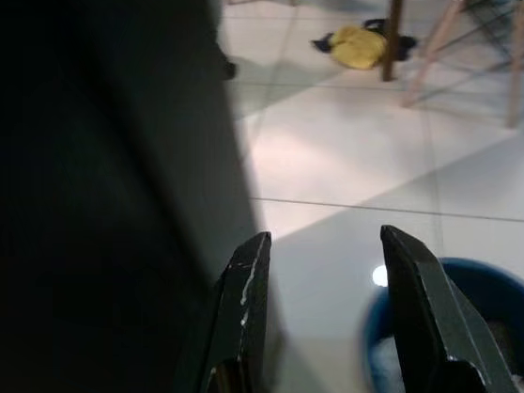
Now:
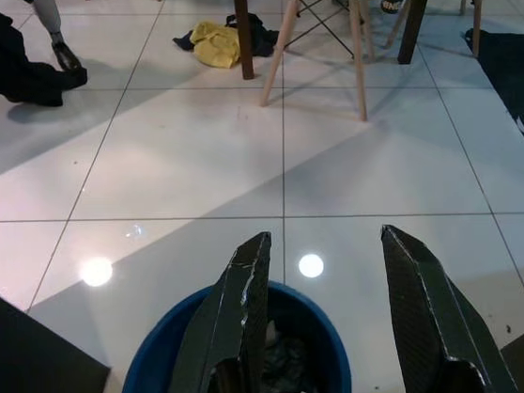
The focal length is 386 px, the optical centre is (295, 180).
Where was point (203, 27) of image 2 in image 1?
[345, 30]
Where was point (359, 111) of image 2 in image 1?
[505, 117]
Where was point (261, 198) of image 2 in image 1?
[412, 194]
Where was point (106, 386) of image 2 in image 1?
[286, 347]
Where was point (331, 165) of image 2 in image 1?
[479, 167]
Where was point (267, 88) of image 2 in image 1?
[410, 90]
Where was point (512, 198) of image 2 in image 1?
out of view
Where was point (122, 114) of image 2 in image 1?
[272, 106]
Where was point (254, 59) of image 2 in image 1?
[393, 62]
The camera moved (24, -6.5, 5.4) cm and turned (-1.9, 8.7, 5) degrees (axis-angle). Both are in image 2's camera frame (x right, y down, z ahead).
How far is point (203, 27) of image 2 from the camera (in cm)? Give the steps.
Same point in image 1: (345, 30)
Lens distortion: small
Without the rotation = (345, 30) rotated by (1.9, -8.7, -5) degrees = (273, 15)
Shift in x = 273 - 203 = 70 px
Pixels from centre = 273 - 295 = -22 px
Depth = (focal length * move right - pixels from centre * move ahead) / shift = (386 * 24 - (-22) * 5.4) / 70 = (9264 - (-118.8)) / 70 = 9382.8 / 70 = 134.0 cm
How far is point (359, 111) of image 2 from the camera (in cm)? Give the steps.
Same point in image 1: (505, 117)
Lens distortion: small
Without the rotation = (505, 117) rotated by (1.9, -8.7, -5) degrees = (429, 94)
Shift in x = 429 - 359 = 70 px
Pixels from centre = 429 - 295 = 134 px
Depth = (focal length * move right - pixels from centre * move ahead) / shift = (386 * 24 - 134 * 5.4) / 70 = (9264 - 723.6) / 70 = 8540.4 / 70 = 122.0 cm
